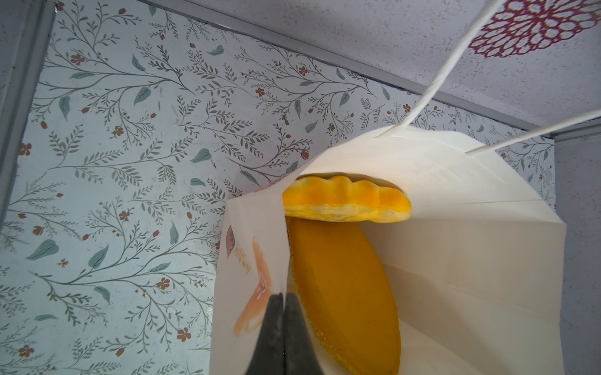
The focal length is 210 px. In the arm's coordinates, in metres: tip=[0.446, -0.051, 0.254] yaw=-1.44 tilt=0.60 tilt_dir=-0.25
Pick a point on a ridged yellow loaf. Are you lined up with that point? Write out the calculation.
Ridged yellow loaf: pixel (344, 202)
Going straight down, the gripper lands at: (242, 234)
Gap right in the image ≈ 0.062 m
Gap up in the image ≈ 0.044 m
Image right, in the arm's axes = (cos(yaw), sin(yaw)) = (cos(-1.44), sin(-1.44)) = (0.130, -0.991)
Image up, in the arm's axes = (-sin(yaw), cos(yaw)) = (0.991, 0.130)
Move = gap right · image right + gap up · image up = 0.062 · (0.130, -0.991) + 0.044 · (0.991, 0.130) = (0.052, -0.056) m
Target = tip + move = (0.446, -0.051) + (0.052, -0.056) = (0.498, -0.107) m
Length of the move = √(0.052² + (-0.056)²) = 0.076 m
Lined up (within 0.02 m)? 0.076 ≥ 0.02, so no
